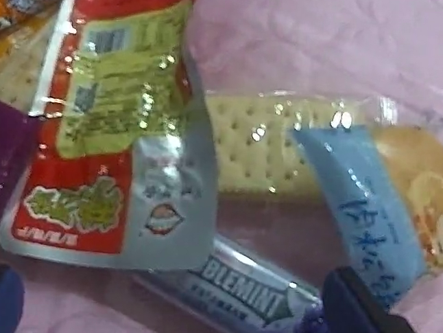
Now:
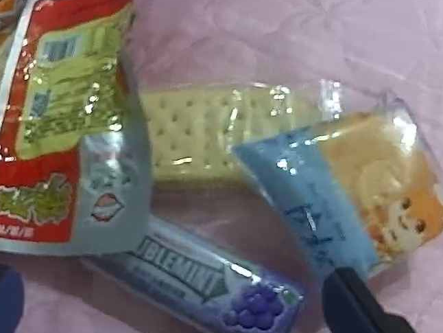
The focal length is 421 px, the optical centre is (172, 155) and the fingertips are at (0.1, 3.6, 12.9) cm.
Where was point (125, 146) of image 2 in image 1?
[185, 153]
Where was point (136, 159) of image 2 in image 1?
[198, 169]
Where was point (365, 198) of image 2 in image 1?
[417, 205]
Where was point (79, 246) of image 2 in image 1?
[130, 259]
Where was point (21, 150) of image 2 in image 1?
[63, 148]
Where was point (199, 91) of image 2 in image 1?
[259, 99]
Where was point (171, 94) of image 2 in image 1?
[230, 100]
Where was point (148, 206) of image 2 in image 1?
[213, 222]
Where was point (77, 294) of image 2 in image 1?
[121, 308]
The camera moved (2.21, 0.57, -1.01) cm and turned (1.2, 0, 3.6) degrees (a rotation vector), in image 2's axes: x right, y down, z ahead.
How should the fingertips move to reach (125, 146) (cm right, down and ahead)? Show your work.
In image 1: (185, 153)
Lens distortion: small
With the camera's turn undone = (185, 153) rotated by (-1.2, 0, -3.6) degrees = (185, 161)
Shift in x = 185 - 125 = 60 px
Pixels from centre = 185 - 172 = 13 px
Depth = (focal length * move right - pixels from centre * move ahead) / shift = (421 * 2.21 - 13 * (-1.01)) / 60 = (930.41 - (-13.13)) / 60 = 943.54 / 60 = 15.7 cm
Right of the camera = (x - centre x) * depth / focal length = (125 - 172) * 15.7 / 421 = -1.8 cm
Down from the camera = (y - centre y) * depth / focal length = (146 - 155) * 15.7 / 421 = -0.3 cm
From the fingertips = (right, down, depth) - fingertips = (-1.8, -0.3, 15.7) - (0.1, 3.6, 12.9) = (-1.9, -3.9, 2.8) cm
If I closed now, would that point be between the fingertips? no
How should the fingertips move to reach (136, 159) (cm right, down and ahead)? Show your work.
In image 1: (198, 169)
Lens distortion: small
With the camera's turn undone = (198, 169) rotated by (-1.2, 0, -3.6) degrees = (199, 176)
Shift in x = 199 - 136 = 63 px
Pixels from centre = 199 - 172 = 27 px
Depth = (focal length * move right - pixels from centre * move ahead) / shift = (421 * 2.21 - 27 * (-1.01)) / 63 = (930.41 - (-27.27)) / 63 = 957.68 / 63 = 15.2 cm
Right of the camera = (x - centre x) * depth / focal length = (136 - 172) * 15.2 / 421 = -1.3 cm
Down from the camera = (y - centre y) * depth / focal length = (159 - 155) * 15.2 / 421 = 0.1 cm
From the fingertips = (right, down, depth) - fingertips = (-1.3, 0.1, 15.2) - (0.1, 3.6, 12.9) = (-1.4, -3.5, 2.3) cm
If I closed now, would that point be between the fingertips? no
